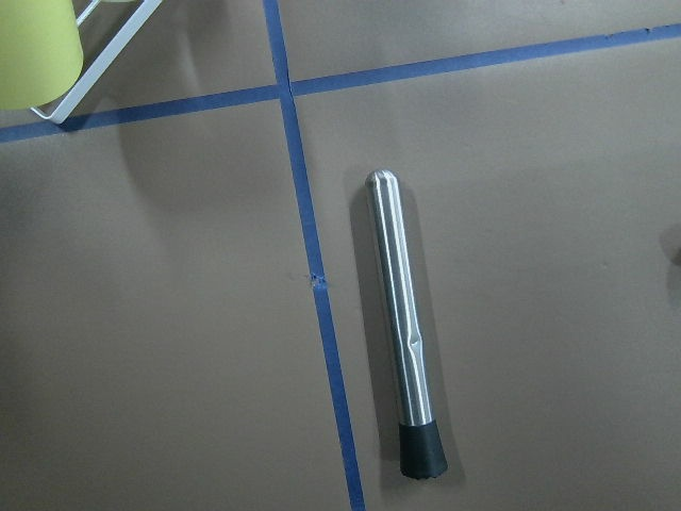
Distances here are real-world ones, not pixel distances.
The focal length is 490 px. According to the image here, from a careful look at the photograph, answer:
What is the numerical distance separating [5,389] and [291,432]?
19.7cm

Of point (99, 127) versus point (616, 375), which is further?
point (616, 375)

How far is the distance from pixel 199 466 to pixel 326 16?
326 mm

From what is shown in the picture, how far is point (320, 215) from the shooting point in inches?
13.67

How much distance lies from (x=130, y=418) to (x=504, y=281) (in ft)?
0.918

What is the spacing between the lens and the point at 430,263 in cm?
35.2

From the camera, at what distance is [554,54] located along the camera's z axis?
1.164 feet

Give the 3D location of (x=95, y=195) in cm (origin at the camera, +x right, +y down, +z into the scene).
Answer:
(-16.8, -4.3, 33.8)

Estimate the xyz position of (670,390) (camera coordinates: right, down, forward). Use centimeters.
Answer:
(24.4, 9.8, 36.5)

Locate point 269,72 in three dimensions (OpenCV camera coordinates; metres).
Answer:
(-0.049, -0.128, 0.343)

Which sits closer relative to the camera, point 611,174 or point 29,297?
point 29,297

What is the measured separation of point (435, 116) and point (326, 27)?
99 mm

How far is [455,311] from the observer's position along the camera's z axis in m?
0.354

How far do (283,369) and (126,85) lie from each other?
0.223 metres

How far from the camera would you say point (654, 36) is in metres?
0.358

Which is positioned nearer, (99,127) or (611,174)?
(99,127)

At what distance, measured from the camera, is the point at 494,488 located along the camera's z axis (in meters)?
0.358

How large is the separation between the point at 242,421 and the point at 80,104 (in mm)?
244

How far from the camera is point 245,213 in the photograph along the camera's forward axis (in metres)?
0.344

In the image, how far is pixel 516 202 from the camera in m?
0.355

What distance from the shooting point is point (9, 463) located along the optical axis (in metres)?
0.337
